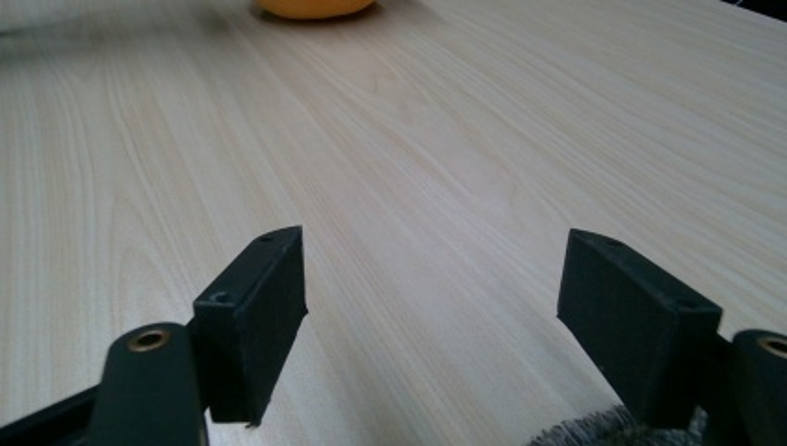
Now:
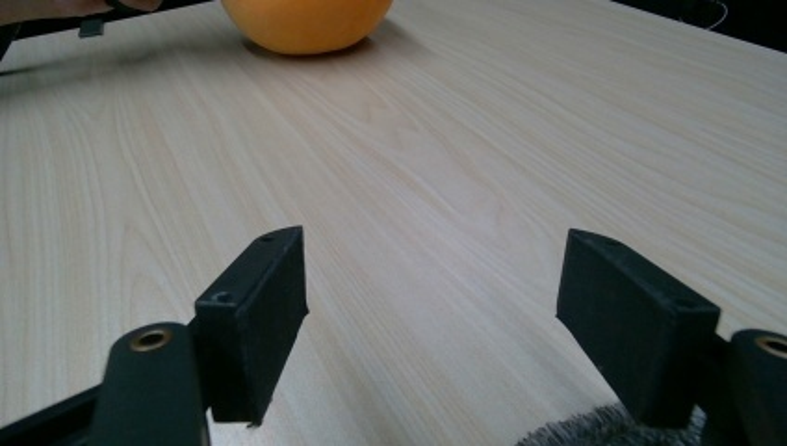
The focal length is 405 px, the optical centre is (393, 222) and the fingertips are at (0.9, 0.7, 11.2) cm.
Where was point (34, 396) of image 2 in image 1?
[17, 393]
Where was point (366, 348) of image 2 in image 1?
[370, 334]
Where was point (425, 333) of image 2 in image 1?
[433, 320]
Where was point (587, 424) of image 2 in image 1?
[606, 424]
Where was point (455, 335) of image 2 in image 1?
[465, 323]
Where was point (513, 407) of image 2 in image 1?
[525, 402]
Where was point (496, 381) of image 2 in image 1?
[507, 373]
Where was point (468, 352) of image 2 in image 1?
[478, 341]
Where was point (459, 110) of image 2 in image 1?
[471, 83]
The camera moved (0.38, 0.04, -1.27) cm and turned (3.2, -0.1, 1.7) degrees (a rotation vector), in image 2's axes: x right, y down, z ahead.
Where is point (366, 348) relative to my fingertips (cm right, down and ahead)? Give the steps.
In image 1: (370, 334)
Lens distortion: small
With the camera's turn undone = (370, 334) rotated by (-3.2, 0.1, -1.7) degrees = (374, 359)
Disparity in y = 359 − 348 = 11 px
Pixels from centre = 359 − 222 = 137 px
Depth = (focal length × move down − pixels from centre × move ahead) / disparity = (405 × 0.04 − 137 × (-1.27)) / 11 = (16.2 − (-173.99)) / 11 = 190.19 / 11 = 17.3 cm
Right of the camera = (x − centre x) × depth / focal length = (366 − 393) × 17.3 / 405 = -1.2 cm
Down from the camera = (y − centre y) × depth / focal length = (348 − 222) × 17.3 / 405 = 5.4 cm
From the fingertips = (right, down, depth) − fingertips = (-1.2, 5.4, 17.3) − (0.9, 0.7, 11.2) = (-2.1, 4.7, 6.1) cm
Between the fingers? no
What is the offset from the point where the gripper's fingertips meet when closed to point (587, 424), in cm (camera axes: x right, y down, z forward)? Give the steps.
In image 1: (606, 424)
Lens distortion: small
With the camera's turn undone = (606, 424) rotated by (-3.2, 0.1, -1.7) degrees = (620, 447)
Disparity in x = 620 − 587 = 33 px
Pixels from centre = 620 − 393 = 227 px
Depth = (focal length × move right − pixels from centre × move ahead) / disparity = (405 × 0.38 − 227 × (-1.27)) / 33 = (153.9 − (-288.29)) / 33 = 442.19 / 33 = 13.4 cm
Right of the camera = (x − centre x) × depth / focal length = (587 − 393) × 13.4 / 405 = 6.4 cm
Down from the camera = (y − centre y) × depth / focal length = (424 − 222) × 13.4 / 405 = 6.7 cm
From the fingertips = (right, down, depth) − fingertips = (6.4, 6.7, 13.4) − (0.9, 0.7, 11.2) = (5.5, 6.0, 2.2) cm
Between the fingers? no
